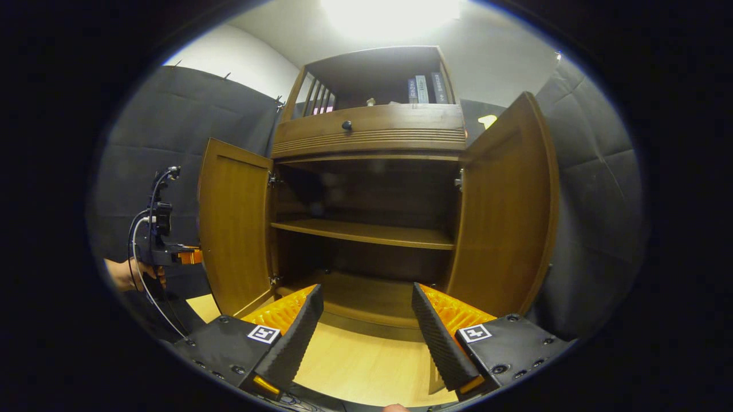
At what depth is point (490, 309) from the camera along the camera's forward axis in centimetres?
15.3

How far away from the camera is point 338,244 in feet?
2.66

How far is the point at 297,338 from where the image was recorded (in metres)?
0.07

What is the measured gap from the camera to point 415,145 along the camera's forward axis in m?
0.36

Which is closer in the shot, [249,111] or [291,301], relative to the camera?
[291,301]

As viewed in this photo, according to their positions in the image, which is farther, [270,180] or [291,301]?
[270,180]

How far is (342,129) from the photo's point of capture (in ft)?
1.35

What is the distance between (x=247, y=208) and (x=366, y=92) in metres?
0.83

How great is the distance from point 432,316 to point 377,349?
1.588 feet

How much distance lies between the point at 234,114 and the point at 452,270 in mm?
1479

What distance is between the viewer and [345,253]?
31.73 inches

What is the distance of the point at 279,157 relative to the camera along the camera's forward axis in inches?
18.61

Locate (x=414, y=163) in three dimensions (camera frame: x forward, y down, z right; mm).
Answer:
(429, -132, 115)

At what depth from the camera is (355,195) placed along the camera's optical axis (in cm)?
72.6

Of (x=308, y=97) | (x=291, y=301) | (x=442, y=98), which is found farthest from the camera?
(x=308, y=97)

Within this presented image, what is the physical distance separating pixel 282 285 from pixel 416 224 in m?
0.57

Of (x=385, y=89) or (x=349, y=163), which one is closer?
(x=349, y=163)

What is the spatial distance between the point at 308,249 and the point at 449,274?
582mm

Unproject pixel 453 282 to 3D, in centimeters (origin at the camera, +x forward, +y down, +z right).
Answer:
(32.6, 16.9, 17.7)

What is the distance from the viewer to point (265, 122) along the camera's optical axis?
1.09m

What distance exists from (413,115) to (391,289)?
67.2 cm

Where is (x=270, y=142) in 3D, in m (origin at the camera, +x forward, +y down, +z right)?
(1.141, -0.572, -0.724)

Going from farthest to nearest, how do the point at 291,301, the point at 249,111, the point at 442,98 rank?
the point at 249,111 > the point at 442,98 > the point at 291,301
